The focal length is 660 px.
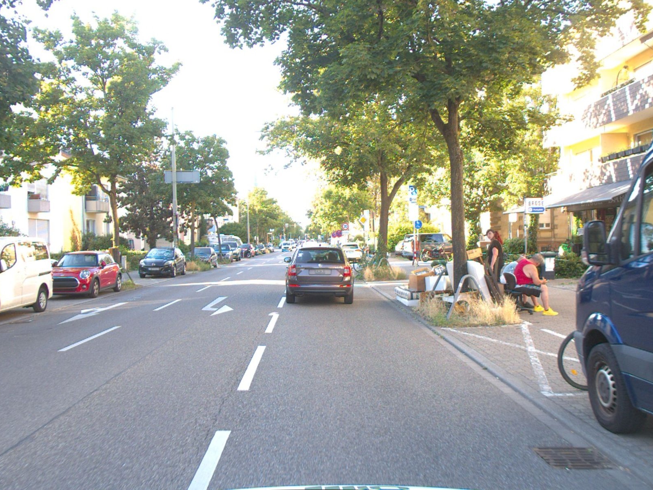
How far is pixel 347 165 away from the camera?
28.0 m

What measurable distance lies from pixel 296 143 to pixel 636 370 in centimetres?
2437

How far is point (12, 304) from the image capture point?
1494cm

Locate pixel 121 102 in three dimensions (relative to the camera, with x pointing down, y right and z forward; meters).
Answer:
(-4.98, -7.53, 24.06)

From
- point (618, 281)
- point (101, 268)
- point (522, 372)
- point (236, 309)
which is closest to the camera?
point (618, 281)

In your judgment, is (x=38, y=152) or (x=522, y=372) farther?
(x=38, y=152)

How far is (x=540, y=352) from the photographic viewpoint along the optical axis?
9.08 m

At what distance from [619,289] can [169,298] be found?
52.2 feet

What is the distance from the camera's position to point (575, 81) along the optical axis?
537 inches

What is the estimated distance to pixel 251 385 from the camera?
7159mm

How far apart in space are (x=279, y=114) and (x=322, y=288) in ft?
43.4

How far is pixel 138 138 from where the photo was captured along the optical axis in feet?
81.6

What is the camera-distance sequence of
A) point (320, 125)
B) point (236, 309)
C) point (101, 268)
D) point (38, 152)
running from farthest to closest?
point (38, 152) → point (320, 125) → point (101, 268) → point (236, 309)

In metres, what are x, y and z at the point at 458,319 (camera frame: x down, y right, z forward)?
(1.33, 2.45, 12.26)

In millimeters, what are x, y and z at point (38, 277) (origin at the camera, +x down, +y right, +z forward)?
(773, -7199, 16401)

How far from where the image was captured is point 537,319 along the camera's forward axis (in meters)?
12.5

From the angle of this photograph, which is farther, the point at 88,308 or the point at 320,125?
the point at 320,125

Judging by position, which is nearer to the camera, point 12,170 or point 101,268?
point 101,268

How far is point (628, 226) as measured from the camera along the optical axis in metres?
5.03

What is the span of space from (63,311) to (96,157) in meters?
8.97

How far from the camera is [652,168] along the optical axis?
15.7 ft

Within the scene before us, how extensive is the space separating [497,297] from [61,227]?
42.5 metres

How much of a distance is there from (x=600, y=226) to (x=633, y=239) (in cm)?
28
